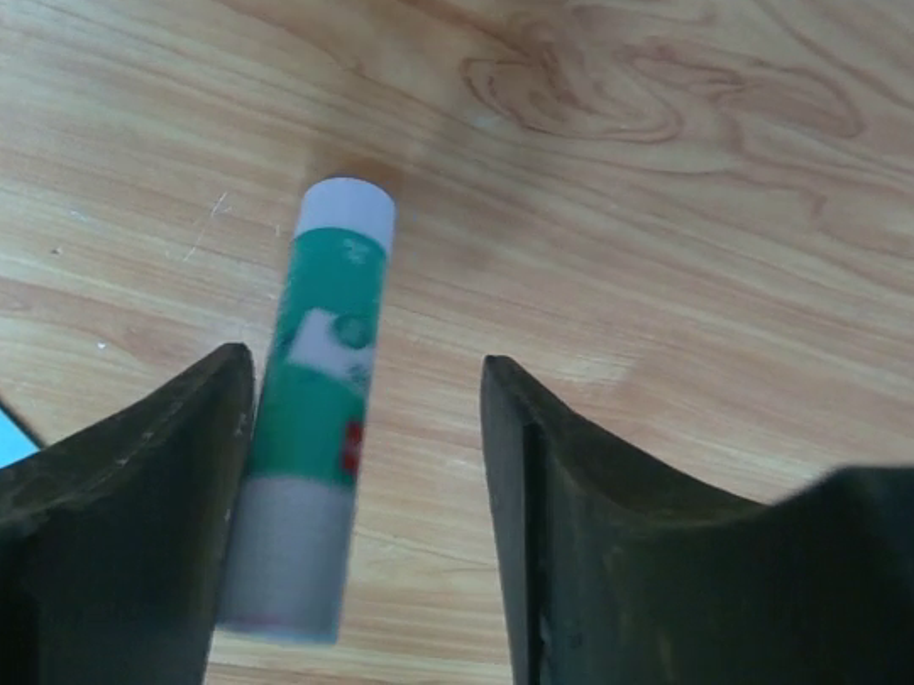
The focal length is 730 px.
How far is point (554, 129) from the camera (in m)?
0.145
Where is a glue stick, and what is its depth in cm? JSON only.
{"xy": [291, 520], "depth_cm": 11.8}
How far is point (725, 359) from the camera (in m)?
0.193
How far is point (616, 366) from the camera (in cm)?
19.3
